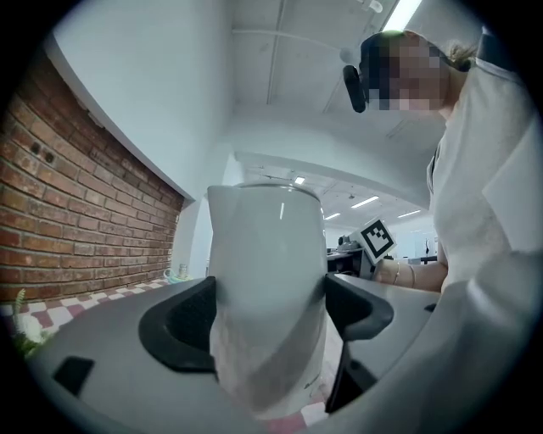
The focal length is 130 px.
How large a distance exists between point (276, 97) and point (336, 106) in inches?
40.59

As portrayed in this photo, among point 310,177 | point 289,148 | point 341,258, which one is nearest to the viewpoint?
point 341,258

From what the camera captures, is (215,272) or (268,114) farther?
(268,114)

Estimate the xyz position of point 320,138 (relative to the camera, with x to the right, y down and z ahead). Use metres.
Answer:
(0.685, -1.098, 1.577)

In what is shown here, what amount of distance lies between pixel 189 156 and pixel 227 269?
1137 mm

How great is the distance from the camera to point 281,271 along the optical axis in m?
0.064

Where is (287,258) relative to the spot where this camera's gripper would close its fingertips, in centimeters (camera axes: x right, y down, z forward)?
(0.0, -3.1, -4.4)

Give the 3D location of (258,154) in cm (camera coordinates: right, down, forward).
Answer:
(-15.7, -73.7, 143.5)

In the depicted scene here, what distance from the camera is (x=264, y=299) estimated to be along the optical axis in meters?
0.061

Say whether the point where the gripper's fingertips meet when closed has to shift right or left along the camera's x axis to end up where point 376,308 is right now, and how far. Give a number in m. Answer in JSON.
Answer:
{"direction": "right", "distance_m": 0.035}

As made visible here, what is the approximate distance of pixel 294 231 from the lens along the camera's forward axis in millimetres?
70

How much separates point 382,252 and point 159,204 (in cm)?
118.8

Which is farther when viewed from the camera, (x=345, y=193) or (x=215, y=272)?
(x=345, y=193)

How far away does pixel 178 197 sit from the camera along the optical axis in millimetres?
1007

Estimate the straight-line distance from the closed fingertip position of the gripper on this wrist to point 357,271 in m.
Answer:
0.157

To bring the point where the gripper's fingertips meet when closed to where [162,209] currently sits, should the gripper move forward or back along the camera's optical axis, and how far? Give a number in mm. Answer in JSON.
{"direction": "forward", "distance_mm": 702}

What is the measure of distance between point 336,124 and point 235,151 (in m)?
1.687

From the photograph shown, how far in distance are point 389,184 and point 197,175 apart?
261.1cm

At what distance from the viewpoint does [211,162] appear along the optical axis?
120.2 cm

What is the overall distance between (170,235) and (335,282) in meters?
1.275

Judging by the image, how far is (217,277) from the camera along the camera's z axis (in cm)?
7.2

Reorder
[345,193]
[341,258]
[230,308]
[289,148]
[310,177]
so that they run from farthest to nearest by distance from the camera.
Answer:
[345,193] > [310,177] > [289,148] > [341,258] > [230,308]

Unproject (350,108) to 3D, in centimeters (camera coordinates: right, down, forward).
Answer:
(137.1, -186.6, 161.3)

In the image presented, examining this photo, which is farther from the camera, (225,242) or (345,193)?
(345,193)

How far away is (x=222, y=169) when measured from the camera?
1.201m

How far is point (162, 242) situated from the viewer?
84.0cm

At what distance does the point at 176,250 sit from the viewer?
0.985m
